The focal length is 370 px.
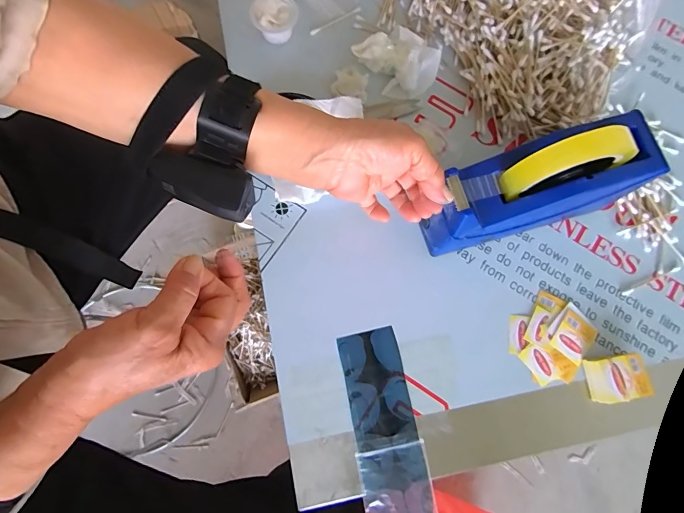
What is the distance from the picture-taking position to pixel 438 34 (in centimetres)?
45.6

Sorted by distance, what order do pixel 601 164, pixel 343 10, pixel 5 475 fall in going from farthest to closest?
pixel 343 10 > pixel 601 164 > pixel 5 475

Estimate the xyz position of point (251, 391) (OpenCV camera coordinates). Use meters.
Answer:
(-0.181, 0.269, 0.739)

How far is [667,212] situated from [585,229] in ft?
0.29

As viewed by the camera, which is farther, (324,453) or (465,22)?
(465,22)

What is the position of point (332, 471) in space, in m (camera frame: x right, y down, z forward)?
(-0.009, 0.204, 0.352)

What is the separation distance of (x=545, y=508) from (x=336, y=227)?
2.606 ft

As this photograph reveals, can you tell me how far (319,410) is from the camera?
0.36 metres

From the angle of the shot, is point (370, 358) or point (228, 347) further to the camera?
point (228, 347)

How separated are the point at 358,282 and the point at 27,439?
0.926 ft

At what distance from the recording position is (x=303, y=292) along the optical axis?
393 millimetres

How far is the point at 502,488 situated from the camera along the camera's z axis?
30.62 inches

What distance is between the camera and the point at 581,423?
1.211 ft

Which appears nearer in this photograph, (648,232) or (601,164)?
(601,164)

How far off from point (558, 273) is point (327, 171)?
0.29 m

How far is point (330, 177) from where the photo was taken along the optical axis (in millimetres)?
288

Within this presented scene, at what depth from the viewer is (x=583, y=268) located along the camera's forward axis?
0.41 m

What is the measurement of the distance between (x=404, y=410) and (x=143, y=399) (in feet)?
2.11

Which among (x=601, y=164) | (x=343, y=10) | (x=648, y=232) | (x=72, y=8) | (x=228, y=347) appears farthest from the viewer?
(x=228, y=347)

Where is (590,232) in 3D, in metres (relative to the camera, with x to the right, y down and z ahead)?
(0.277, -0.027, 0.414)

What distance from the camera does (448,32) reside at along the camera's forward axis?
444 millimetres

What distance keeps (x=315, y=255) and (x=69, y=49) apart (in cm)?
25.8

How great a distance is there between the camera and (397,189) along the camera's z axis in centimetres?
36.5
